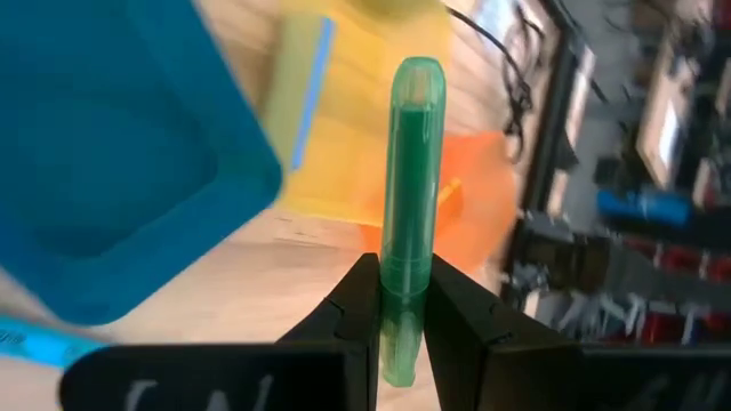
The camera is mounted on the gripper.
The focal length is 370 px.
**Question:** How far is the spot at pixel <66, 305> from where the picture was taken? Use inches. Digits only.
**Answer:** 6.7

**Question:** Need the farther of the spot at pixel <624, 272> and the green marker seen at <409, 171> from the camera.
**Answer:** spot at pixel <624, 272>

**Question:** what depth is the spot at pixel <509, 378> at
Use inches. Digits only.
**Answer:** 2.0

